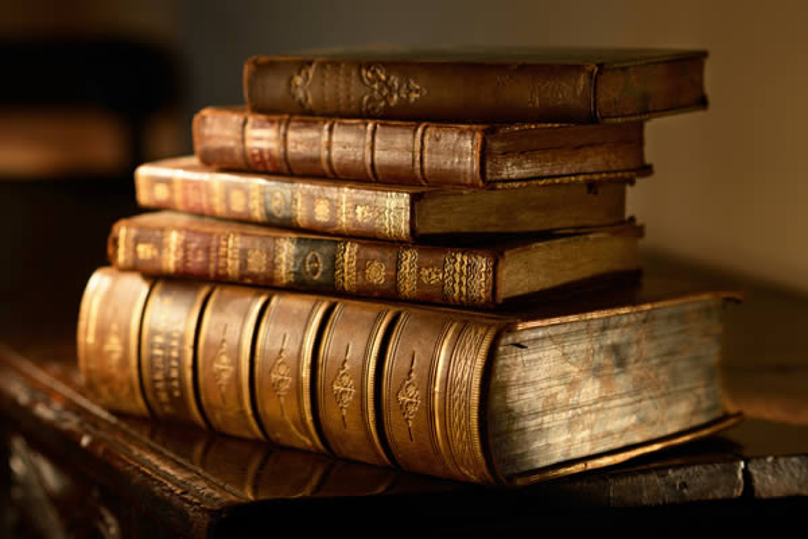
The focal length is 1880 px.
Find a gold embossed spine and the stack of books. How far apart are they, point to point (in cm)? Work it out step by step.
Gold embossed spine: at (352, 380), depth ≈ 90.9 cm
Stack of books: at (412, 267), depth ≈ 89.9 cm
Difference in the image plane ≈ 6.2 cm
Depth difference = 90.9 - 89.9 = 1.0 cm
Straight-line distance = √(difference in the image plane² + depth difference²) = √(6.2² + 1.0²) = 6.3 cm
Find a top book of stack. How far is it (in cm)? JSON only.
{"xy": [478, 85], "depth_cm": 90.3}
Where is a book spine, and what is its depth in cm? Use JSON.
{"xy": [309, 369], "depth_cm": 92.6}
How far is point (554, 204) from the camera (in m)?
0.938
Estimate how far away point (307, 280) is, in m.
0.938
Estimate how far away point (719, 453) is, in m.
0.942
